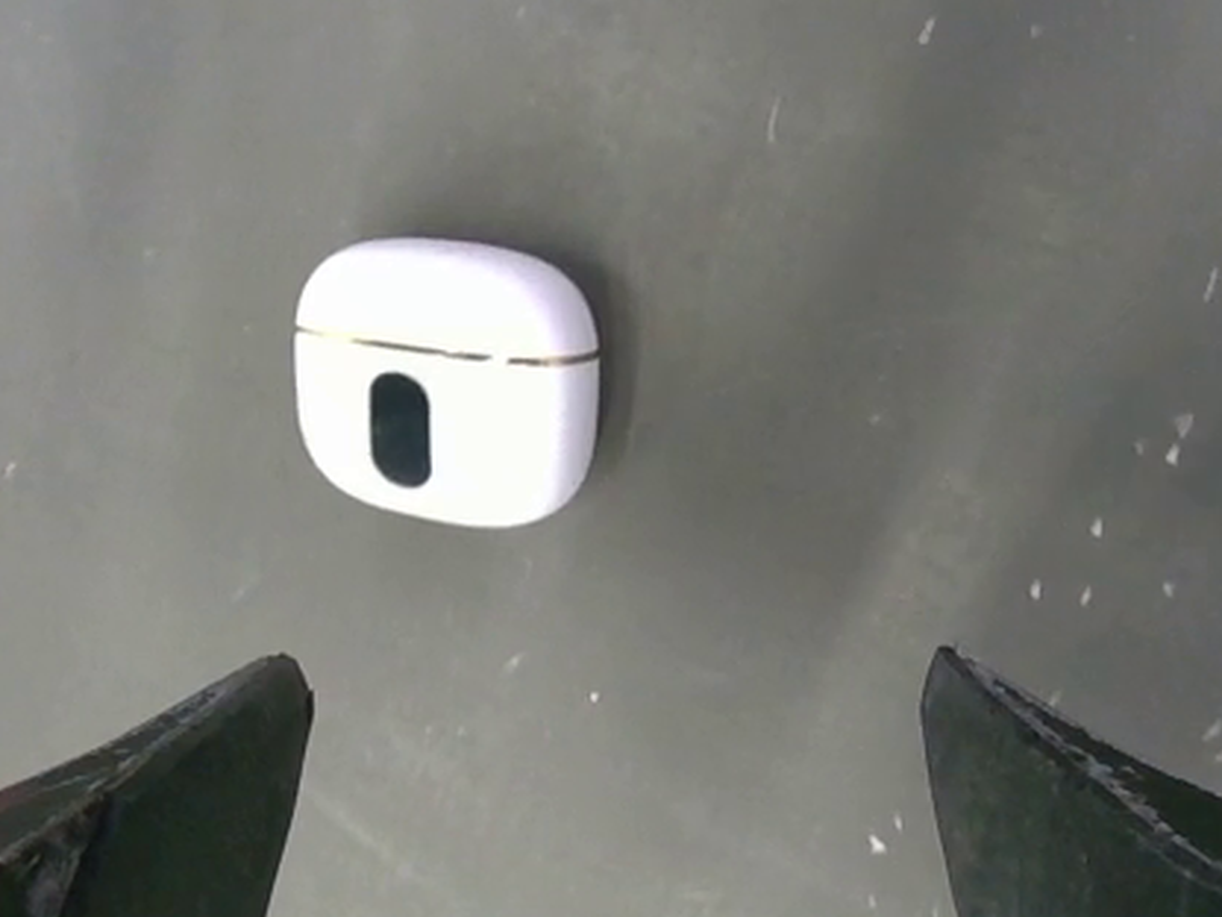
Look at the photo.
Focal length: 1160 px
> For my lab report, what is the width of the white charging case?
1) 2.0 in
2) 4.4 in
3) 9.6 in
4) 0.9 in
1) 2.0 in
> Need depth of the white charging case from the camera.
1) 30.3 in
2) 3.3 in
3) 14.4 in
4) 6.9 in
4) 6.9 in
